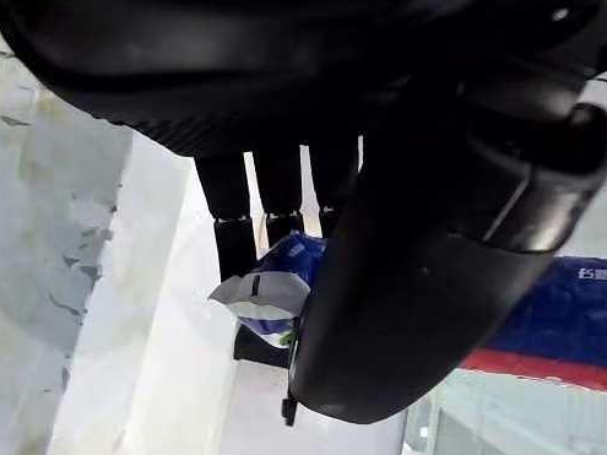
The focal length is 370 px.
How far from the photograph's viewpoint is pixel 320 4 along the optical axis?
4.4 centimetres

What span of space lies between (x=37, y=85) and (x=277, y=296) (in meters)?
0.176

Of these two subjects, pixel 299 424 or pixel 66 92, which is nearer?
pixel 66 92

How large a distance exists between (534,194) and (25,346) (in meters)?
0.223

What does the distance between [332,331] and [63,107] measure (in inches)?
7.66

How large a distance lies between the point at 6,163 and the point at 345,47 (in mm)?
194

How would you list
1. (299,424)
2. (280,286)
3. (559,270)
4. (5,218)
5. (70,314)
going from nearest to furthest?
(559,270), (280,286), (5,218), (70,314), (299,424)

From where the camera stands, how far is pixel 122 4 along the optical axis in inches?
1.80

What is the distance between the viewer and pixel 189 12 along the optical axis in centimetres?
4.6

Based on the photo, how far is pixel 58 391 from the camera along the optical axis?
20.3 centimetres

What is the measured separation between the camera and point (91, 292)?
21.9 centimetres

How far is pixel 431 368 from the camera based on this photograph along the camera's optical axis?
0.060m

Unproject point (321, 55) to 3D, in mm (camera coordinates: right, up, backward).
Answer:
(2, 22, -50)

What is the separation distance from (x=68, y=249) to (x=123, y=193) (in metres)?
0.057

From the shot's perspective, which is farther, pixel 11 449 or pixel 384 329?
pixel 11 449

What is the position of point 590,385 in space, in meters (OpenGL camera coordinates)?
(0.060, -0.033, -0.075)

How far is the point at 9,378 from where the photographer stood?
173mm

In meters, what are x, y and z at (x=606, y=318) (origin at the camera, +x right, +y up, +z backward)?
(0.061, -0.018, -0.074)

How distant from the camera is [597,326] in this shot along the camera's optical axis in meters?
0.074

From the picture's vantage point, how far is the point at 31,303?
180mm

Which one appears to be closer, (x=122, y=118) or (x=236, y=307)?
(x=122, y=118)

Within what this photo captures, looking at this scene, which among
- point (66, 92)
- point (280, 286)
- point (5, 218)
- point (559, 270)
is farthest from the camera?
point (5, 218)

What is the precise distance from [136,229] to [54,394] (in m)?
0.114
